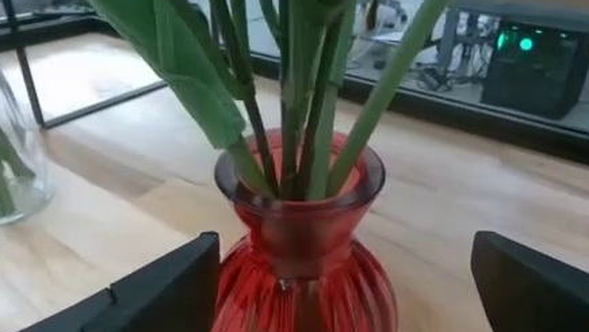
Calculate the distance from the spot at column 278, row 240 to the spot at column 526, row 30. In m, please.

2.724

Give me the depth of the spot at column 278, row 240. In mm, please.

90

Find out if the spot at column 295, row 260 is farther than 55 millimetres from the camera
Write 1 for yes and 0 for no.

1

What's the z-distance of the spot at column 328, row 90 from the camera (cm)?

7.9

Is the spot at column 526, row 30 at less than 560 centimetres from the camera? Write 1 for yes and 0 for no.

1

